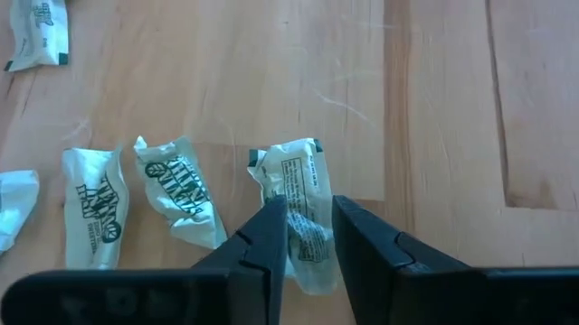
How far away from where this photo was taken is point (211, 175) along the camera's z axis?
0.406ft

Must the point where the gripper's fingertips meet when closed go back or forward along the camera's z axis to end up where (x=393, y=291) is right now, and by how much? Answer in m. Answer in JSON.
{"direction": "back", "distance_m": 0.047}

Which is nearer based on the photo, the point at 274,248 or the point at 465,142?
the point at 274,248

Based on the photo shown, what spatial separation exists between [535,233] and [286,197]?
9.0 cm

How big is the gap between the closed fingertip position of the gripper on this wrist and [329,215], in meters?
0.006

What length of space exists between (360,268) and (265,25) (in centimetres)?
11.5

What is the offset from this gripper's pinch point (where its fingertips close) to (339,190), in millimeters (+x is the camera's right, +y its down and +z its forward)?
(10, -7, 7)

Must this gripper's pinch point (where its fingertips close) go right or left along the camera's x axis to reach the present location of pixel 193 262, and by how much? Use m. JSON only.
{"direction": "left", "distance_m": 0.047}

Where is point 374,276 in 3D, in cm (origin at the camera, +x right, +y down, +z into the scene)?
(2.1, 2.8, 7.1)

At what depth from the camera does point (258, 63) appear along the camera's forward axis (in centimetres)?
13.4

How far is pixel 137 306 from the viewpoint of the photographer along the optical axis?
35 millimetres

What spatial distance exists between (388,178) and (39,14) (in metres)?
0.187

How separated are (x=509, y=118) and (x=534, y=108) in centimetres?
1.0

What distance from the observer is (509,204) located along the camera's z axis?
0.352ft

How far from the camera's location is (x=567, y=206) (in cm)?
10.5

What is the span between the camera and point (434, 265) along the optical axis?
0.198ft

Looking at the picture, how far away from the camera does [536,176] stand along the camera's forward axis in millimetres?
109

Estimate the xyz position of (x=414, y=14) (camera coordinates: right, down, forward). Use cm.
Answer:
(5.8, -6.6, 13.1)

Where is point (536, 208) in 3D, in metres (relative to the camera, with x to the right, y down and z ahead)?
(0.091, 0.017, 0.106)

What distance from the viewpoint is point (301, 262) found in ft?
0.348

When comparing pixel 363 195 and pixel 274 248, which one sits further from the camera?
pixel 363 195

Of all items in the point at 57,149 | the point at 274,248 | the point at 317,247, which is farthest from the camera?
the point at 57,149

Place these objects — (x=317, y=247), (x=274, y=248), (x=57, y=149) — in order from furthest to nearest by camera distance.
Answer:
(x=57, y=149)
(x=317, y=247)
(x=274, y=248)

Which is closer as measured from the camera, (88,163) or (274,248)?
(274,248)

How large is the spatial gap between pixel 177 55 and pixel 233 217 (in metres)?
0.083

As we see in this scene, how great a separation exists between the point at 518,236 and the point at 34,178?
19.7cm

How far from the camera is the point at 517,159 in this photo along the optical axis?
4.37 inches
